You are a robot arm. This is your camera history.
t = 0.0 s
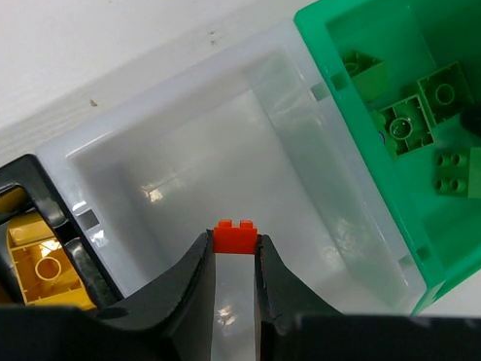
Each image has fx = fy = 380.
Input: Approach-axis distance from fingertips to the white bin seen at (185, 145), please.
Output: 91 mm.
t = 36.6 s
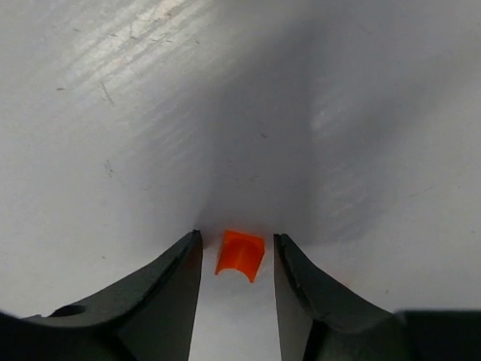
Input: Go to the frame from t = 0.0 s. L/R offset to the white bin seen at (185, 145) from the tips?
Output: Left 36 mm.
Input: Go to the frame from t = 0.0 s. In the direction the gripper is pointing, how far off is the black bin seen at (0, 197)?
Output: 13 mm.
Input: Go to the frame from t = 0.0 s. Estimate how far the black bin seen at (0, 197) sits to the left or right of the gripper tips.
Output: Left 95 mm.
